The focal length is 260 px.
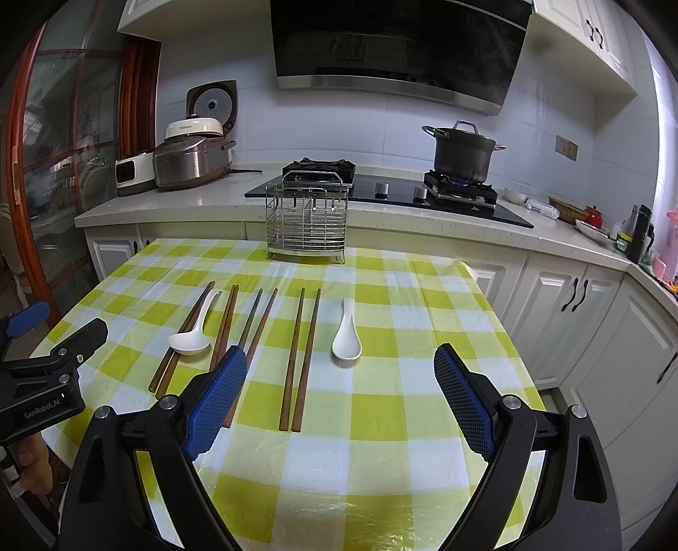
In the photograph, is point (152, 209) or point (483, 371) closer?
point (483, 371)

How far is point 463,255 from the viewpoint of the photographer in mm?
594

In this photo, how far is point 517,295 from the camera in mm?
647

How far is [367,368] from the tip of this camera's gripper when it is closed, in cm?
18.8

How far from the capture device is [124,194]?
2.570 feet

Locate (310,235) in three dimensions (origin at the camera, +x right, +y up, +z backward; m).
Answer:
(-0.058, 0.087, -0.495)

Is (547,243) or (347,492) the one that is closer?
(347,492)

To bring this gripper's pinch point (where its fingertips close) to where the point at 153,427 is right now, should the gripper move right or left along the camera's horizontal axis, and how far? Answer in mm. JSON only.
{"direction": "left", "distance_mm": 58}

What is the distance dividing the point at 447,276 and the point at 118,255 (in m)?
1.028

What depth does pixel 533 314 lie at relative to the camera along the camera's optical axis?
679 millimetres

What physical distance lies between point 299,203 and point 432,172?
23.29 inches

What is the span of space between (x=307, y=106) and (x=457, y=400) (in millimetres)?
1161

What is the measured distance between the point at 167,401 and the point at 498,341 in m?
0.415

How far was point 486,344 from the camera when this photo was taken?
0.339 metres

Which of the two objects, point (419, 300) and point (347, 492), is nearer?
point (347, 492)

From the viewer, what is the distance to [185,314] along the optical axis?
0.357 m

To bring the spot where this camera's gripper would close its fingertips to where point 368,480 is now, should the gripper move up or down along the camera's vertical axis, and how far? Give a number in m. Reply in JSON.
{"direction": "down", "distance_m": 0.141}

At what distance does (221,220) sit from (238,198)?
0.252 ft

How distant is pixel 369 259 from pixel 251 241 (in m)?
0.290

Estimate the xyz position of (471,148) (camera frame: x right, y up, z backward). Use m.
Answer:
(0.392, 0.396, -0.640)

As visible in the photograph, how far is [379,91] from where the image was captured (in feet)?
2.855

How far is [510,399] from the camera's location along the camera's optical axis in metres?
0.068

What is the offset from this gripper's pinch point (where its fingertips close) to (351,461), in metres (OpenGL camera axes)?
(0.009, -0.130, -0.069)

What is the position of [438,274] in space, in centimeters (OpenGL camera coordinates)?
(20.6, 1.3, -52.3)

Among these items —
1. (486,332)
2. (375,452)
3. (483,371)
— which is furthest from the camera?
(486,332)

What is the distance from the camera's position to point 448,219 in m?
0.536

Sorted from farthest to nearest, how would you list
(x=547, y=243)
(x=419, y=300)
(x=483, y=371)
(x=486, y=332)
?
1. (x=547, y=243)
2. (x=419, y=300)
3. (x=486, y=332)
4. (x=483, y=371)
